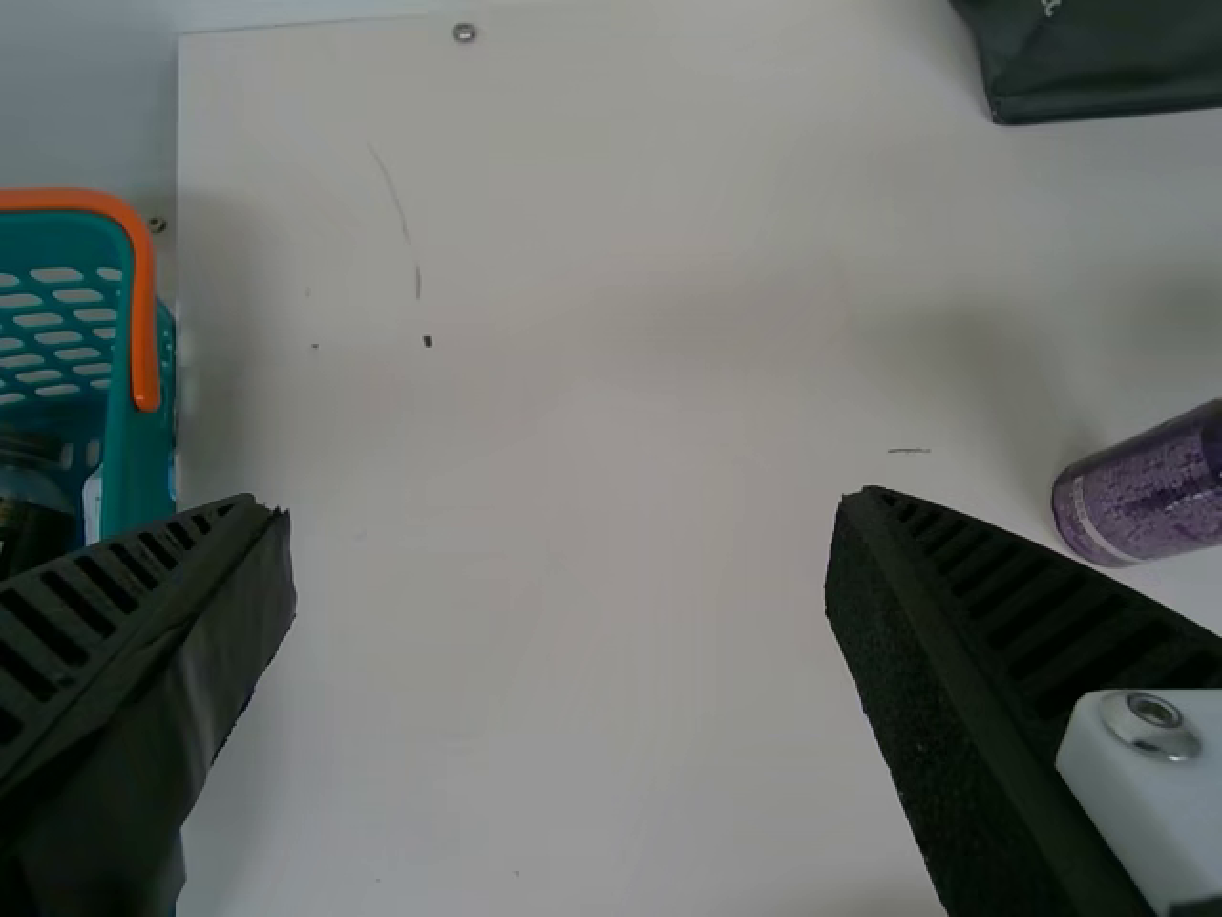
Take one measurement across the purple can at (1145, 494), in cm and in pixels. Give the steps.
Actual span ≈ 5.6 cm
Endpoints: (1132, 438), (1160, 557)
Span in pixels = √((1160 - 1132)² + (557 - 438)²) = 122 px
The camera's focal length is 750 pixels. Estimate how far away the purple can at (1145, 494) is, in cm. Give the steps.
Distance from the camera = focal length × actual span / span in pixels = 750 × 5.6 / 122 = 34.4 cm
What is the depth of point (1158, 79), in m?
0.441
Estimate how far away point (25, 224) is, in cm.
35.9
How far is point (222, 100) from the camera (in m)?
0.427
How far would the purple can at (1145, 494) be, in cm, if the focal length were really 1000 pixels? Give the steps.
Distance from the camera = focal length × actual span / span in pixels = 1000 × 5.6 / 122 = 45.9 cm
